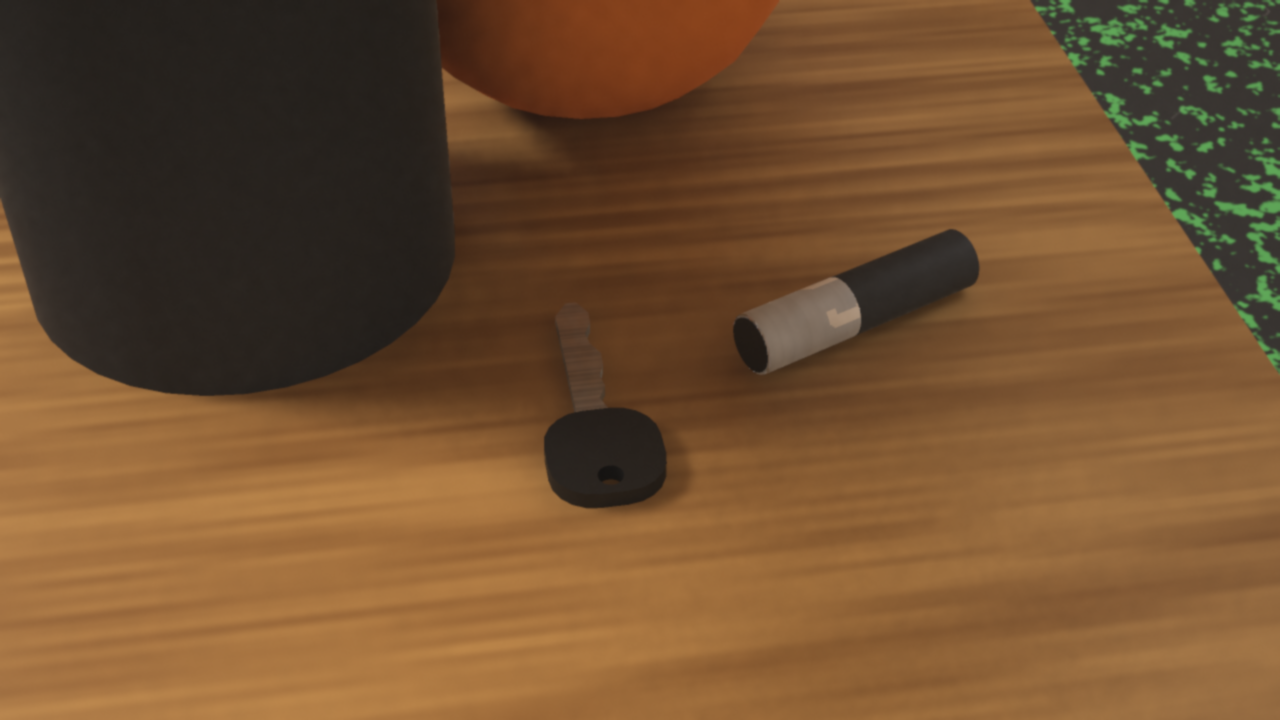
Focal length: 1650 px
- How far off is the key located at (598, 432) from whoever took this picture?
- From the viewpoint of this photo, the key located at (598, 432) is 9.9 inches away.
- What's the distance to the battery located at (855, 301) from the camera position?
- Along the camera's viewing axis, the battery located at (855, 301) is 10.5 inches out.
- What's the depth of the point at (293, 700) in this frame?
- The depth of the point at (293, 700) is 8.6 inches.
- Can you estimate how far the key located at (598, 432) is from the battery located at (855, 301)?
- The real-world distance between the battery located at (855, 301) and the key located at (598, 432) is approximately 1.9 inches.
- The point at (234, 553) to the point at (929, 346), how far?
- The distance from the point at (234, 553) to the point at (929, 346) is 4.6 inches.
- What's the z-distance of the point at (898, 531) from the camera?
- The point at (898, 531) lies at roughly 9.5 inches from the camera.
